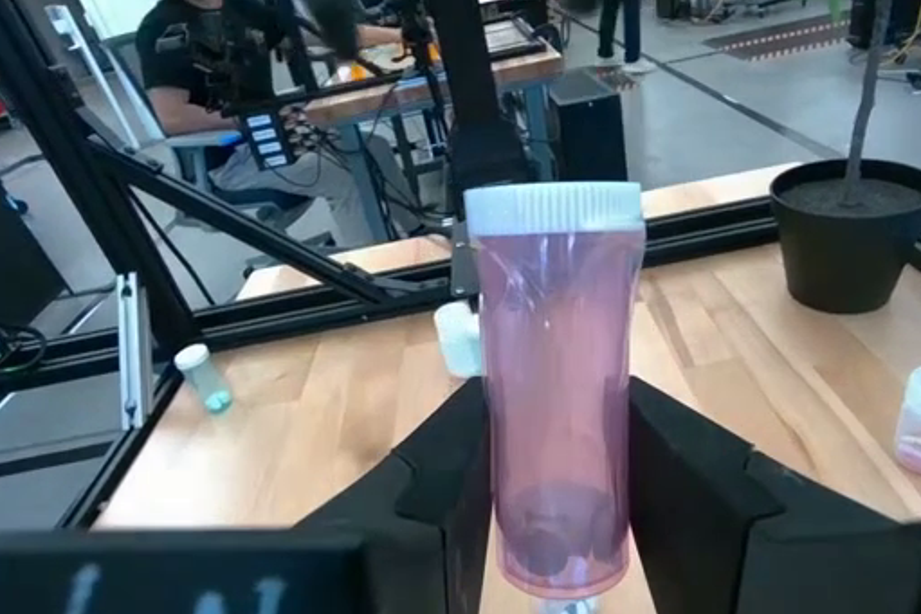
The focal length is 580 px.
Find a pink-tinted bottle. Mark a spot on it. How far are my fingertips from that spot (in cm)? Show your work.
Where the fingertips would meet: at (566, 398), depth ≈ 10.9 cm
Pink-tinted bottle: at (556, 231), depth ≈ 8.0 cm
Ahead = object depth - fingertip depth = 8.0 - 10.9 = -2.9 cm
Right of the fingertips ≈ -0.4 cm
Down from the fingertips ≈ -2.8 cm
Distance = sqrt(ahead^2 + right^2 + down^2) = sqrt((-2.9)^2 + (-0.4)^2 + (-2.8)^2) = 4.1 cm
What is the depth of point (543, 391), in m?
0.086
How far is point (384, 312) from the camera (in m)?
0.621
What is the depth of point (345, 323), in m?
0.624
